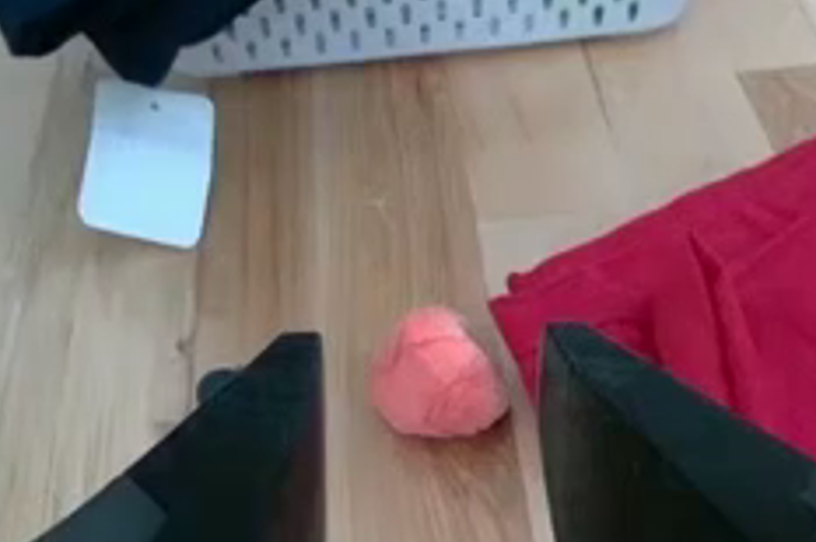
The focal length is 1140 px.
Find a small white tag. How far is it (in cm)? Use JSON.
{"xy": [148, 169], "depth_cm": 32.4}
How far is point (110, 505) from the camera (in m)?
0.070
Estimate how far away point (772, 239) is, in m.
0.286
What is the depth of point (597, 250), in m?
0.295
